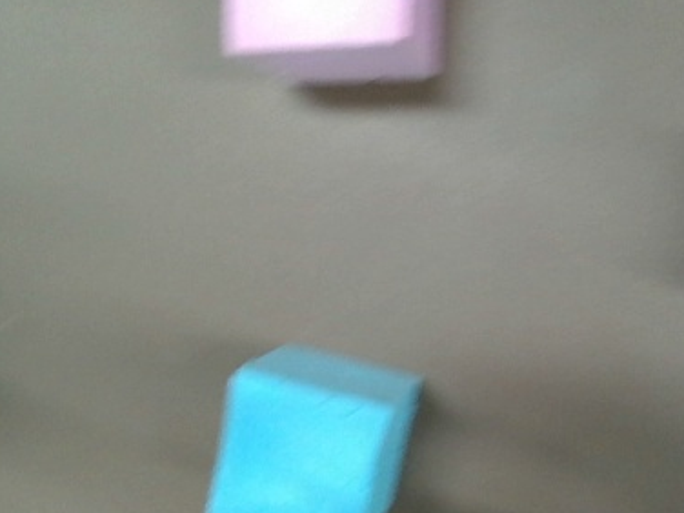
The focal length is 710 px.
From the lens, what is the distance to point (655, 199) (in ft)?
0.91

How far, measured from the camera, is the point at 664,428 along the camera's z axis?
27.7 cm

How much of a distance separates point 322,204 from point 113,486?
0.571 feet

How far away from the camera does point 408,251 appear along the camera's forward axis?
0.31m

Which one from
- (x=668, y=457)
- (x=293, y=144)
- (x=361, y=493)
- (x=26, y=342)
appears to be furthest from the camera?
(x=26, y=342)

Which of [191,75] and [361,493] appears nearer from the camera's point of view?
[361,493]

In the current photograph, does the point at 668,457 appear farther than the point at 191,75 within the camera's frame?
No

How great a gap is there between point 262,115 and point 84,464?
192mm

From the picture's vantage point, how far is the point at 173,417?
1.111 ft

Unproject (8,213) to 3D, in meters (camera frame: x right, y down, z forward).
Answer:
(-0.162, -0.020, 0.360)

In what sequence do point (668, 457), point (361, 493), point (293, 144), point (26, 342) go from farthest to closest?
point (26, 342) → point (293, 144) → point (668, 457) → point (361, 493)

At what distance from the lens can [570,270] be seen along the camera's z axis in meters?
0.29

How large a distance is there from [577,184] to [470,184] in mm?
44

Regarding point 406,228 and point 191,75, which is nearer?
point 406,228

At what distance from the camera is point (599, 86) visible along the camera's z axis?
28.2 centimetres

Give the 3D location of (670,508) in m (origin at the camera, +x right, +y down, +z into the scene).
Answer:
(0.137, 0.105, 0.276)

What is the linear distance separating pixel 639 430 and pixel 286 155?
19.3 cm

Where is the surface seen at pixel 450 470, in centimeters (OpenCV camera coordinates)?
(4.8, 9.4, 30.2)

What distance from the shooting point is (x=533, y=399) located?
29.1cm

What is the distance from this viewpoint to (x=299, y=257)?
0.32 m

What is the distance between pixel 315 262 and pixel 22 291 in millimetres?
152

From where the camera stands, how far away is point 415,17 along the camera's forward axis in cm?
25.7

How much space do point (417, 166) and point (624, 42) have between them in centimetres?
9.7
